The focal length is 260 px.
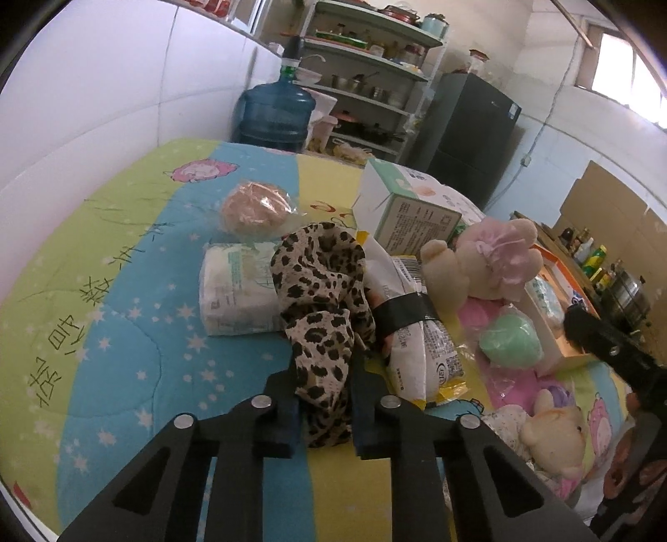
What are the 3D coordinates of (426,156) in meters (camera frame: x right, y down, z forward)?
(0.768, -1.011, 1.738)

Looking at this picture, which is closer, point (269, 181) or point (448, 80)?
point (269, 181)

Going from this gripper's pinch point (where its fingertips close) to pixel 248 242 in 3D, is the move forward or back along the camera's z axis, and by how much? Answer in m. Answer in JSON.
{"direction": "forward", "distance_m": 0.025}

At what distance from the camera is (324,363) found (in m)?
0.090

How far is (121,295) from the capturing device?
124 mm

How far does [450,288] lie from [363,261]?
0.073m

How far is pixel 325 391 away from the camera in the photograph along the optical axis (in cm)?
8.5

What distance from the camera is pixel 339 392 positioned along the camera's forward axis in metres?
0.088

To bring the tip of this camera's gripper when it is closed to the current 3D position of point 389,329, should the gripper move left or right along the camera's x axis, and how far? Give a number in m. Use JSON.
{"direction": "right", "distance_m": 0.034}

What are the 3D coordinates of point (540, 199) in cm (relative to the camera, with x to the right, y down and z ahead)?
(157.7, -64.2, 134.8)

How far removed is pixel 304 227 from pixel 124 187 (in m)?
0.244

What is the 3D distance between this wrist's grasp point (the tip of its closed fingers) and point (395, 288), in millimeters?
57

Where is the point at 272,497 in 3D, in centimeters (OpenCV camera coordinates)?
(-2.4, 9.0, 8.0)

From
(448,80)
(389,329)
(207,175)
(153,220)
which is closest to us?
(389,329)

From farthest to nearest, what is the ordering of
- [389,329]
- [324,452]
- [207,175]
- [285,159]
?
[285,159] > [207,175] > [389,329] > [324,452]

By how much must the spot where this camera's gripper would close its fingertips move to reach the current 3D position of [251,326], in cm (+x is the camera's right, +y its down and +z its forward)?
(-4.0, -1.3, 0.0)

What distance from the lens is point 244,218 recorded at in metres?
0.151

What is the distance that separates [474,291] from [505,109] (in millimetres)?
2110

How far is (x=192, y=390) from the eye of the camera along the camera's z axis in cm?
10.5

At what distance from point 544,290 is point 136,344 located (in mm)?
377

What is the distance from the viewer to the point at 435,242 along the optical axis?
0.166 metres

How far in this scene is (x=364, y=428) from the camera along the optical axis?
0.229 feet

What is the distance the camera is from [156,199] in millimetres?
202

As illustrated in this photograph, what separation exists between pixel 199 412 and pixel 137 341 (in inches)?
2.13

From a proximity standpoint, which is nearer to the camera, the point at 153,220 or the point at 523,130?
the point at 153,220

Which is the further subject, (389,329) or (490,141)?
(490,141)

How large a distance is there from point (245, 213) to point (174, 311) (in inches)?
2.90
